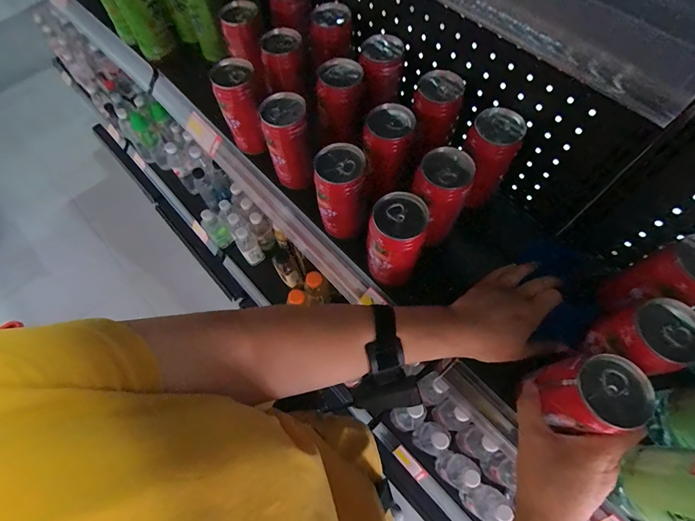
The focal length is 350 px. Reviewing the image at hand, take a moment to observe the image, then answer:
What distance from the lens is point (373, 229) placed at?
1.235 ft

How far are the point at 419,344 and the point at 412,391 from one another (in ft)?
0.164

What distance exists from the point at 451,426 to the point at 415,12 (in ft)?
2.507

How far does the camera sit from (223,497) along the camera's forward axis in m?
0.187

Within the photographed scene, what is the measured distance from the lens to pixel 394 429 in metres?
0.892

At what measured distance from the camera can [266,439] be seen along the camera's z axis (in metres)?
0.235

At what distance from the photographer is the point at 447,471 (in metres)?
0.751

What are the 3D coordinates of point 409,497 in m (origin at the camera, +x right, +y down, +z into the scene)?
(0.163, 0.624, 0.922)

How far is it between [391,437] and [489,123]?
35.90 inches

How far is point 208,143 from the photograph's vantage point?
619mm

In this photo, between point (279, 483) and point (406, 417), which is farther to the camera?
point (406, 417)

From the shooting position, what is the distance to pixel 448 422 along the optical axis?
0.771 m

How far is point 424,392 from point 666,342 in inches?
21.00

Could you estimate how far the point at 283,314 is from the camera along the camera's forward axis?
347 mm

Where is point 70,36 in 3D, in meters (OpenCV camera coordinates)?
(-1.304, -1.054, 1.649)

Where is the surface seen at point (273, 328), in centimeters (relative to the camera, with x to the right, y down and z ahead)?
(-7.1, 6.5, 33.8)

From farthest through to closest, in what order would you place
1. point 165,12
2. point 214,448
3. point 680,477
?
1. point 165,12
2. point 680,477
3. point 214,448

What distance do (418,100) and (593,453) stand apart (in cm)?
41.1

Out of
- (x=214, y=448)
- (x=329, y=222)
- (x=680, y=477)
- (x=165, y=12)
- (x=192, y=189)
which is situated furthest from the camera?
(x=192, y=189)

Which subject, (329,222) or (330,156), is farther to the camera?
(329,222)

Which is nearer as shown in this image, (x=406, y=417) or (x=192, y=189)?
(x=406, y=417)

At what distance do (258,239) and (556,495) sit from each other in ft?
3.171

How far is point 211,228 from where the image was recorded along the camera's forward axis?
3.783ft
